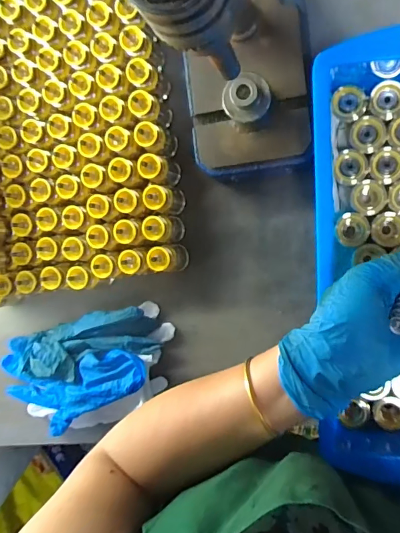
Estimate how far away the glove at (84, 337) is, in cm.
47.8
